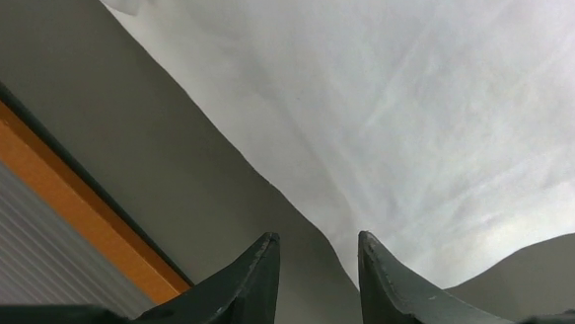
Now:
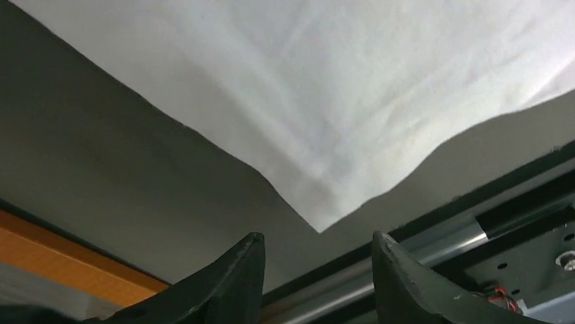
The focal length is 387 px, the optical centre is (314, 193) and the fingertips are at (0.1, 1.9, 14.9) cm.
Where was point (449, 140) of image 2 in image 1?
[531, 247]
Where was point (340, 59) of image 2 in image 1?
[412, 147]
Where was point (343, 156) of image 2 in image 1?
[409, 240]
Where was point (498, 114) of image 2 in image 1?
out of view
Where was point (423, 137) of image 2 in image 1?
[497, 237]
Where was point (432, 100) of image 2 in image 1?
[506, 198]
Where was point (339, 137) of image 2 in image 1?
[406, 220]
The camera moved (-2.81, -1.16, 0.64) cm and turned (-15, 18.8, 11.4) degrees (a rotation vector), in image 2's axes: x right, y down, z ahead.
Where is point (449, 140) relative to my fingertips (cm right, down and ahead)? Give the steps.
Match in image 1: (531, 247)
Lens distortion: small
Corrected for the turn = (531, 247) rotated by (15, -18.8, -11.4) degrees = (383, 117)
Disparity in x = 383 - 449 = -66 px
Pixels from centre = 383 - 314 = 69 px
Depth = (focal length * move right - pixels from centre * move ahead) / disparity = (387 * (-2.81) - 69 * 0.64) / (-66) = (-1087.47 - 44.16) / (-66) = -1131.63 / (-66) = 17.1 cm
Right of the camera = (x - centre x) * depth / focal length = (449 - 314) * 17.1 / 387 = 6.0 cm
Down from the camera = (y - centre y) * depth / focal length = (140 - 193) * 17.1 / 387 = -2.3 cm
Offset = (right, down, depth) - fingertips = (6.0, -2.3, 17.1) - (0.1, 1.9, 14.9) = (5.9, -4.2, 2.2) cm
If I closed now, would that point be between the fingertips? no
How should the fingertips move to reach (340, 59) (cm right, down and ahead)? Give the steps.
Match in image 1: (412, 147)
Lens distortion: small
Corrected for the turn = (412, 147) rotated by (15, -18.8, -11.4) degrees = (263, 34)
Disparity in x = 263 - 340 = -77 px
Pixels from centre = 263 - 314 = -51 px
Depth = (focal length * move right - pixels from centre * move ahead) / disparity = (387 * (-2.81) - (-51) * 0.64) / (-77) = (-1087.47 - (-32.64)) / (-77) = -1054.83 / (-77) = 13.7 cm
Right of the camera = (x - centre x) * depth / focal length = (340 - 314) * 13.7 / 387 = 0.9 cm
Down from the camera = (y - centre y) * depth / focal length = (59 - 193) * 13.7 / 387 = -4.7 cm
Offset = (right, down, depth) - fingertips = (0.9, -4.7, 13.7) - (0.1, 1.9, 14.9) = (0.8, -6.6, -1.2) cm
If I closed now, would that point be between the fingertips? no
